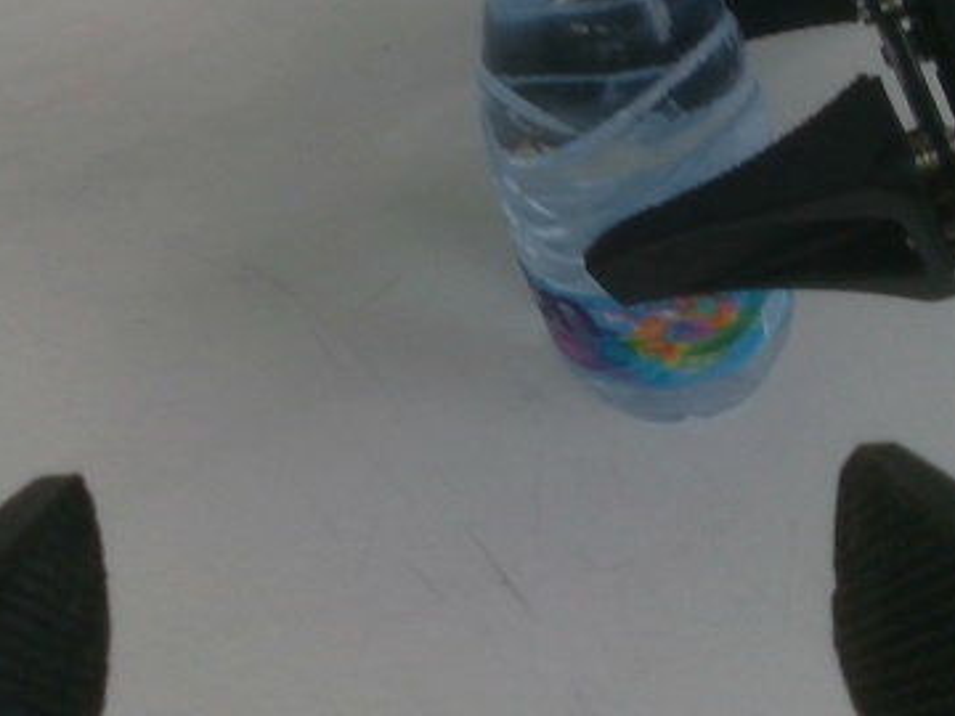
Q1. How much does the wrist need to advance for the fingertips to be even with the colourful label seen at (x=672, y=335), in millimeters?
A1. 145

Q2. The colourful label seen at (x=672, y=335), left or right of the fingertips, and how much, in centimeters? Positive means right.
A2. 4.8

